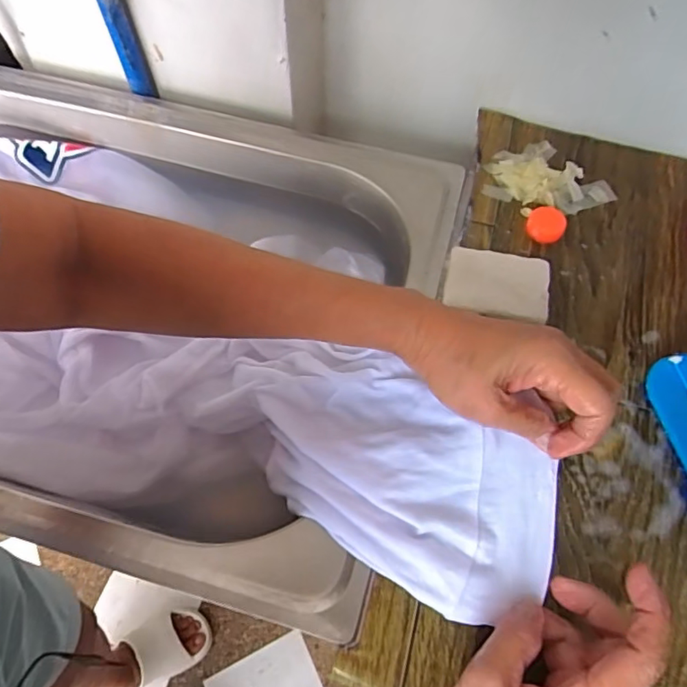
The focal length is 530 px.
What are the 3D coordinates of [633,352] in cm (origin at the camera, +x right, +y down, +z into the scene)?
(22.2, 0.7, 40.5)

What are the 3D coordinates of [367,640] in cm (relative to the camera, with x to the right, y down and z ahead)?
(1.4, 17.5, 31.1)

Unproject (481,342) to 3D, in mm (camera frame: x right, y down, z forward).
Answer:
(78, -1, 297)

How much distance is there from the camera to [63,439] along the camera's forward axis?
0.423 m

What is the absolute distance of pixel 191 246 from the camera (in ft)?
1.001

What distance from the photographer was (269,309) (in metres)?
0.310

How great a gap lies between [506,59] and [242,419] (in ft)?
1.333

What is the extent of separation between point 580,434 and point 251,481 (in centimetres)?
26.3

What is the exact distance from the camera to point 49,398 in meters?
0.439

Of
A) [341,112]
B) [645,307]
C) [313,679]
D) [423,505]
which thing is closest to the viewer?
[423,505]

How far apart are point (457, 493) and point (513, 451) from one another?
0.044 meters

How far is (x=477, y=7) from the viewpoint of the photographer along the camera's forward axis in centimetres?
45.6

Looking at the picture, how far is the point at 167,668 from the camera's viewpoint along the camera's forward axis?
975 millimetres

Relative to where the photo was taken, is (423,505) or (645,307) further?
(645,307)

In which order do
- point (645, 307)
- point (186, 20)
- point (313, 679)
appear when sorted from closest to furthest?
point (645, 307) < point (186, 20) < point (313, 679)

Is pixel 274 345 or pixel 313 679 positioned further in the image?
pixel 313 679

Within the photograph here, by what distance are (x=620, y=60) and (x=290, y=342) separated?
1.247 ft

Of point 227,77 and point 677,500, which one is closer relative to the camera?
point 677,500

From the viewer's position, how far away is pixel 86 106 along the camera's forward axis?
0.529 metres

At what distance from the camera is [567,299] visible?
1.414ft

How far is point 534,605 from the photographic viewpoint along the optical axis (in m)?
0.293

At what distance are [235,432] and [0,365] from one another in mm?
201

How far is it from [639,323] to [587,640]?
0.802 feet
